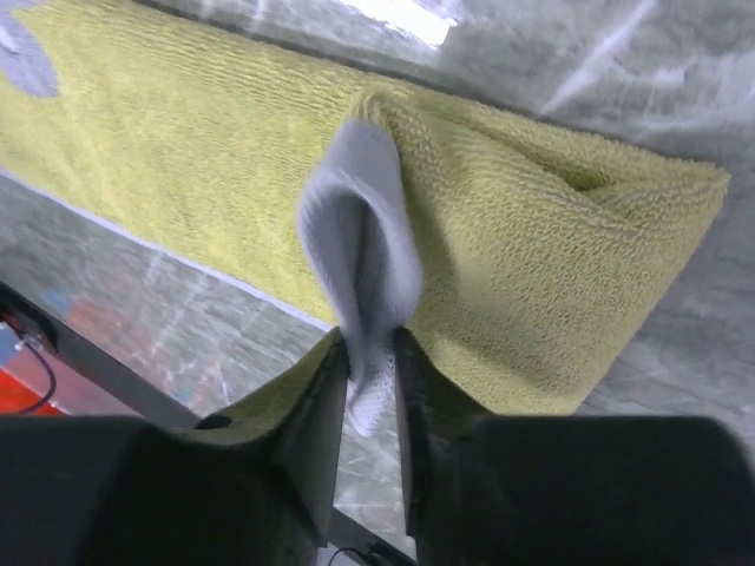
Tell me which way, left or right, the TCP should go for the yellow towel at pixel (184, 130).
From what I can see, left.

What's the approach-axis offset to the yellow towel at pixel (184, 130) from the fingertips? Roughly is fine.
0.07 m.

